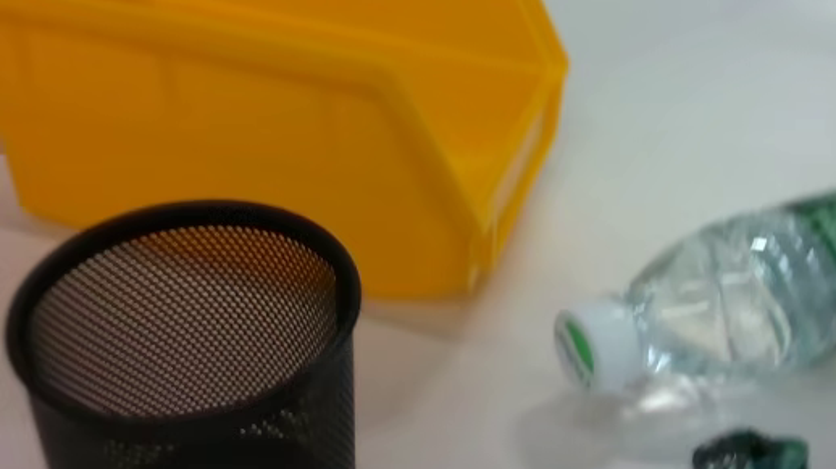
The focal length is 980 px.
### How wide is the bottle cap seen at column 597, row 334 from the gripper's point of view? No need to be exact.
around 3 cm

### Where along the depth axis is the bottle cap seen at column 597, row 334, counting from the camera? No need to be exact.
around 33 cm

